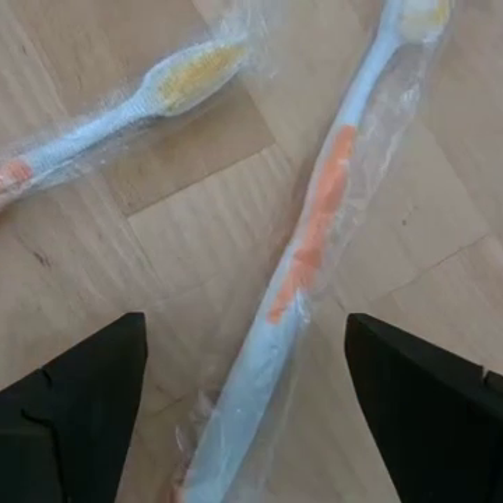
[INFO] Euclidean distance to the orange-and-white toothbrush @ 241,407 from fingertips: 1.9cm
